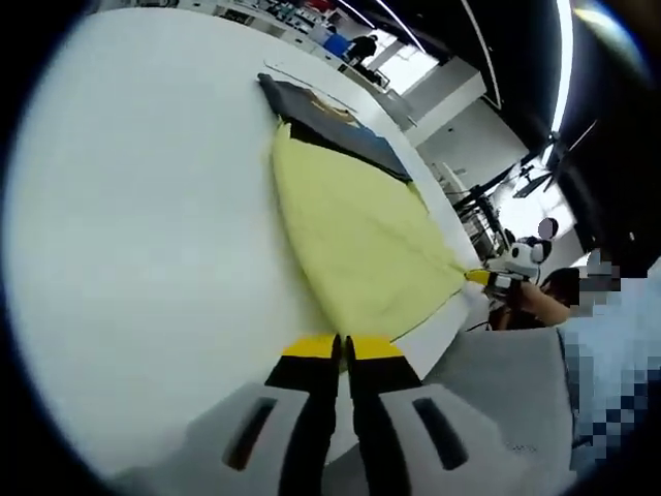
depth gap the spot at pixel 453,243 vs the spot at pixel 256,91 - 26 centimetres
camera-to-yellow garment @ 351,233 distance - 20 centimetres
nearer the camera, the spot at pixel 171,171 or the spot at pixel 214,87 - the spot at pixel 171,171
the spot at pixel 171,204 depth value - 11 centimetres
the spot at pixel 192,104 camera distance - 15 centimetres
the spot at pixel 344,278 depth (from camera) - 17 centimetres
